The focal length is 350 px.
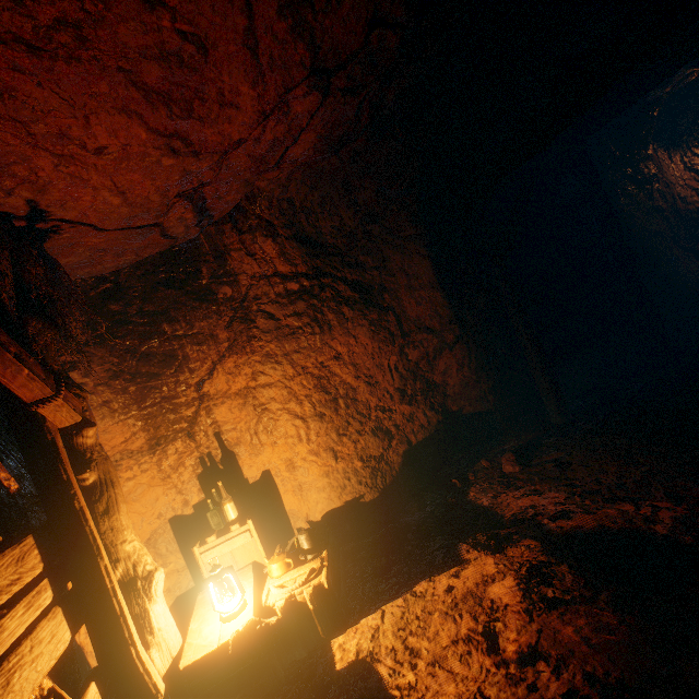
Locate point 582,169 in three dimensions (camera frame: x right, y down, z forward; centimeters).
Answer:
(419, -323, 629)

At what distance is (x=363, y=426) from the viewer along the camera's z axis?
202 inches

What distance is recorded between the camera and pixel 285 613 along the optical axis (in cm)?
309

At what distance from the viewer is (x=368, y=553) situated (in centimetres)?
412

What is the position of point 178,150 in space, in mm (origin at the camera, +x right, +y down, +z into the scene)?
(-1452, -1693, 2969)

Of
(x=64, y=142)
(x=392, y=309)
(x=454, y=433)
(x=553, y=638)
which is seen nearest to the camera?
(x=553, y=638)

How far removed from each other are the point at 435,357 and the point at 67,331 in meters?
4.76

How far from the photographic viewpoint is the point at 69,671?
2225 millimetres

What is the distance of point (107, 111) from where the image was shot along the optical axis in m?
2.41

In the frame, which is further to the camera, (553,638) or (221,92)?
(221,92)

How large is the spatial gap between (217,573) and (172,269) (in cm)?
372

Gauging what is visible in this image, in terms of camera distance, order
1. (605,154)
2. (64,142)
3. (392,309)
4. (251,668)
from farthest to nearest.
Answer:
(605,154)
(392,309)
(251,668)
(64,142)

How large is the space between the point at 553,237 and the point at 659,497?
4.56 m

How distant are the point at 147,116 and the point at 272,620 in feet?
13.1

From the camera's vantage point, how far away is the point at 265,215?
14.4 feet

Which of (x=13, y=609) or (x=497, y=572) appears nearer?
(x=13, y=609)

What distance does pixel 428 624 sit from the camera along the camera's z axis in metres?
2.82

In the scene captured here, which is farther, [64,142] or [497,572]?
[497,572]

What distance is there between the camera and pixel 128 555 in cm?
286

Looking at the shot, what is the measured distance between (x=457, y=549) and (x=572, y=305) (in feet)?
15.7

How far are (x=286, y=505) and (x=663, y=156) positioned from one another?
10.3 meters

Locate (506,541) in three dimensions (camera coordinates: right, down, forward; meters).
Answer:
(1.48, 1.82, 3.31)

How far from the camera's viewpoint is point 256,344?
4.75 m
